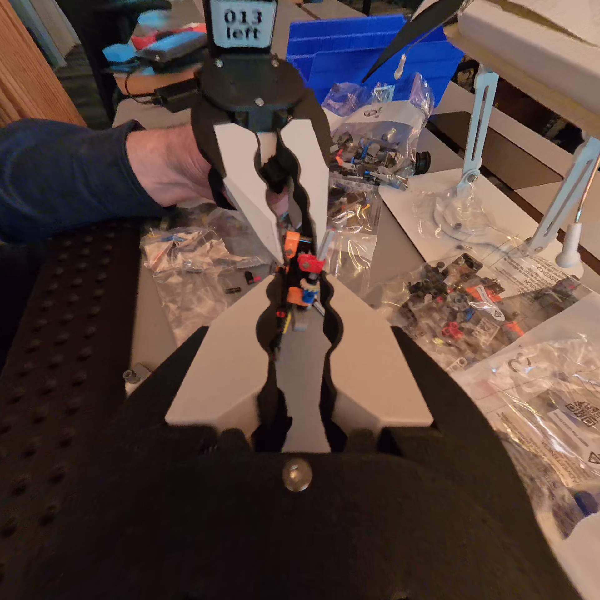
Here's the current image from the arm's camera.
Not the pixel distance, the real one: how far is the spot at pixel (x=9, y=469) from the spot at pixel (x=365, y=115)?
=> approximately 544 mm
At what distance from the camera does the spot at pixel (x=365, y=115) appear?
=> approximately 387 mm
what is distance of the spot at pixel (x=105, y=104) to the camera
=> approximately 1019 mm
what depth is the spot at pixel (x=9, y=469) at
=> approximately 172 mm
